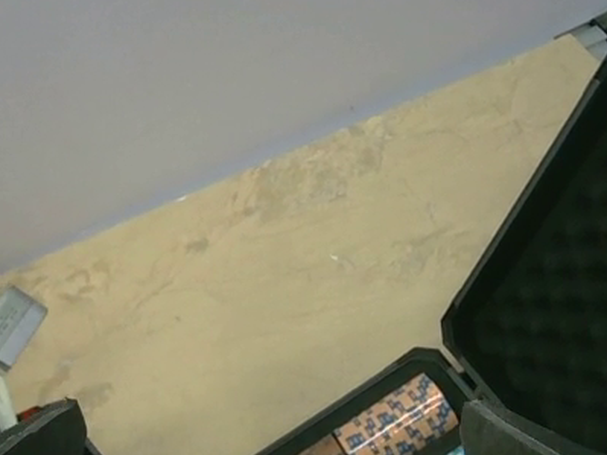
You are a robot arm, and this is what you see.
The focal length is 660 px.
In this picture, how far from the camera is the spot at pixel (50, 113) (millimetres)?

I'd estimate 571 mm.

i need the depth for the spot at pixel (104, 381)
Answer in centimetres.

It's 55.8 cm away.

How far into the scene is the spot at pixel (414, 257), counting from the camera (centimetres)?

54.0 cm.

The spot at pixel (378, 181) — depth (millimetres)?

About 600 mm from the camera.

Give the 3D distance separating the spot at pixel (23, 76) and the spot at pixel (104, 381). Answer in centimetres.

About 26.4 cm, straight-line.

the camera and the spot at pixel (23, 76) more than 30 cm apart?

yes

